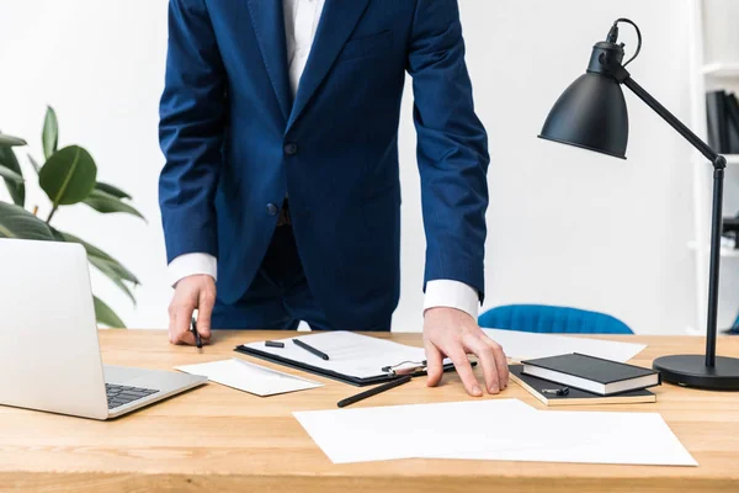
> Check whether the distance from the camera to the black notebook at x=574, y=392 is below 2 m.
yes
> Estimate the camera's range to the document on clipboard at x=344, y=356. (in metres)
1.83 m
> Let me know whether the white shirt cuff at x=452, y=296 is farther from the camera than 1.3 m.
yes
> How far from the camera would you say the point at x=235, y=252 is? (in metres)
2.19 m
